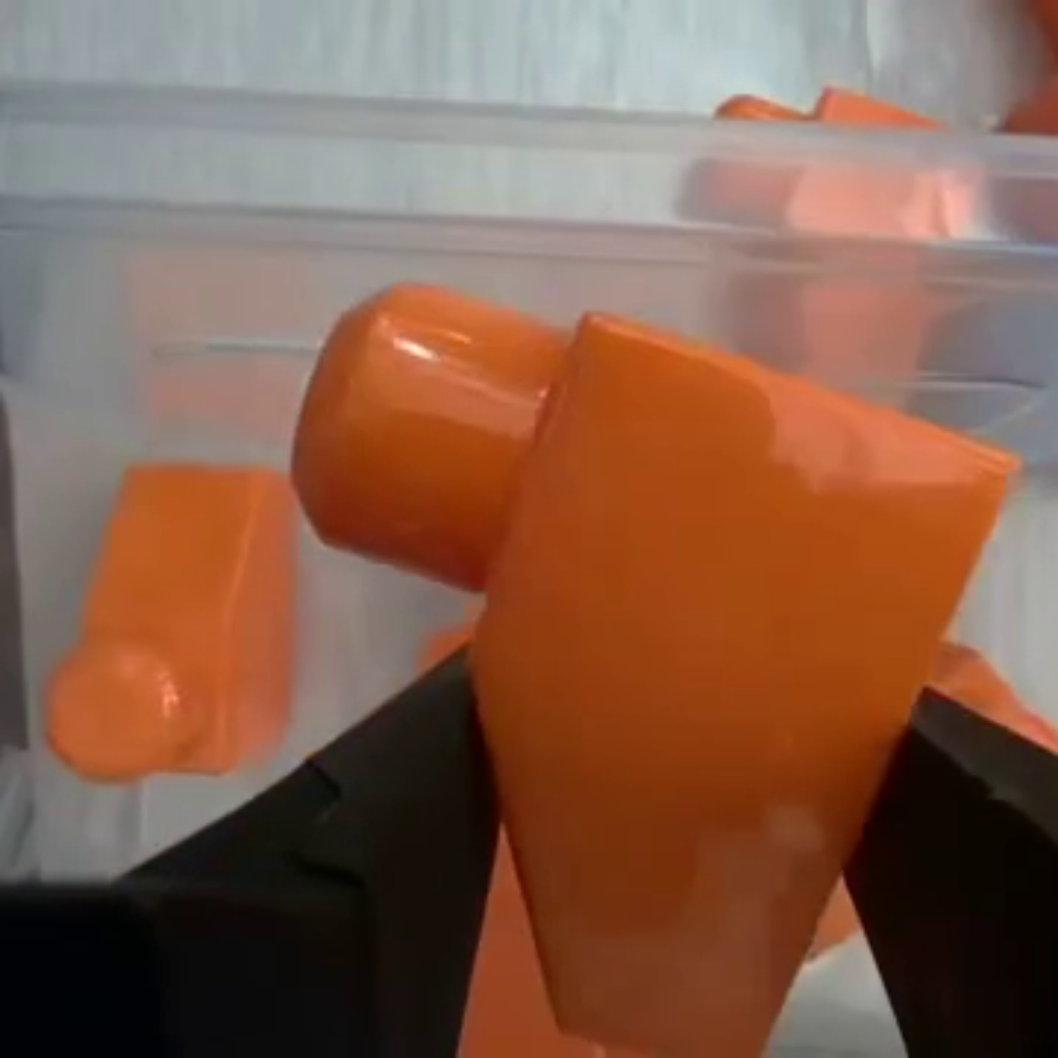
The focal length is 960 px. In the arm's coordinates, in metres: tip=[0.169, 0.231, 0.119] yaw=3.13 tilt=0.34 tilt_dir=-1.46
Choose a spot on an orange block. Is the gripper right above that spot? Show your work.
Orange block: pixel (715, 618)
Where the gripper would land: (672, 683)
Offset right in the picture ≈ 0.002 m
Offset up in the picture ≈ 0.011 m
Picture right, in the arm's axes = (cos(yaw), sin(yaw)) = (cos(3.13), sin(3.13)) = (-1.000, 0.012)
Picture up, in the arm's axes = (-sin(yaw), cos(yaw)) = (-0.012, -1.000)
Move = offset right * picture right + offset up * picture up = 0.002 * (-1.000, 0.012) + 0.011 * (-0.012, -1.000) = (-0.002, -0.011) m
Goal = tip + move = (0.169, 0.231) + (-0.002, -0.011) = (0.167, 0.220) m
Length of the move = sqrt((-0.002)^2 + (-0.011)^2) = 0.011 m
Lined up (within 0.02 m)? 0.011 < 0.02, so yes
